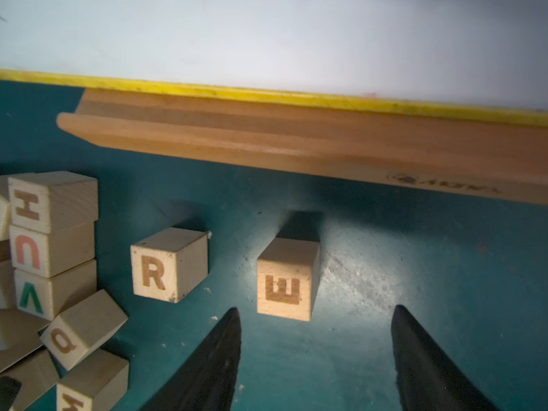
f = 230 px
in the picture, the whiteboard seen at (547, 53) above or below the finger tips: above
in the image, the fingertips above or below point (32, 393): above
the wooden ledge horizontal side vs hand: right
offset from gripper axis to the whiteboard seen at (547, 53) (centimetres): 7 right, 9 up
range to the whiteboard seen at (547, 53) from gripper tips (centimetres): 12
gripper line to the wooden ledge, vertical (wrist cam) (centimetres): 7 up
